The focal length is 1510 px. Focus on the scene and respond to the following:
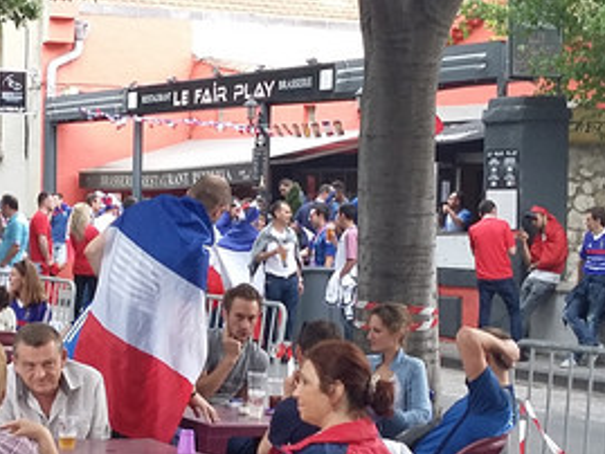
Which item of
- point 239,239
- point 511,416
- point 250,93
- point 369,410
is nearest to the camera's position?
point 369,410

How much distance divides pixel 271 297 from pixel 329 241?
257 centimetres

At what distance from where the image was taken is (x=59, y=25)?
1277 inches

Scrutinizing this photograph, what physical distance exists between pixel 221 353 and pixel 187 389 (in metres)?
1.18

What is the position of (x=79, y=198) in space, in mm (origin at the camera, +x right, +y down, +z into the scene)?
(-4828, -621, 32559)

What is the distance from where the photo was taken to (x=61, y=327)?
535 inches

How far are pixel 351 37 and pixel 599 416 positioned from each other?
30.0 meters

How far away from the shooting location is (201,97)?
87.0 ft

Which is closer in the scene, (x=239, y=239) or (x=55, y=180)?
(x=239, y=239)

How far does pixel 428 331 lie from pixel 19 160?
86.1 ft

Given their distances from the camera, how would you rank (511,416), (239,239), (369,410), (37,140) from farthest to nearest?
(37,140) > (239,239) > (511,416) > (369,410)

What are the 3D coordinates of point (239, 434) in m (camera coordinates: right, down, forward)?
(-0.28, 0.92, 6.62)

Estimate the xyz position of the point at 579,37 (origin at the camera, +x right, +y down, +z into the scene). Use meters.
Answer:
(4.06, -2.80, 23.20)

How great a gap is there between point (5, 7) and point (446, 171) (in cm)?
1114

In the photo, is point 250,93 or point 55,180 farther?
point 55,180

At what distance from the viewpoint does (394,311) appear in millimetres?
7251

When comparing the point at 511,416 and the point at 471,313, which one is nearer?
the point at 511,416

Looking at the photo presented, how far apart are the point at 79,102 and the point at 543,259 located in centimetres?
1519

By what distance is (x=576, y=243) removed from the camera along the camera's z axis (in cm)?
2221

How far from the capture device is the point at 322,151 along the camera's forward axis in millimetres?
27940

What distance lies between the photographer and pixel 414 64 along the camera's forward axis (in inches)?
311

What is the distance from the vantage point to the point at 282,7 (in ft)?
120

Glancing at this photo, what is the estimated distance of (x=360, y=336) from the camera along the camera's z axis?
26.8ft
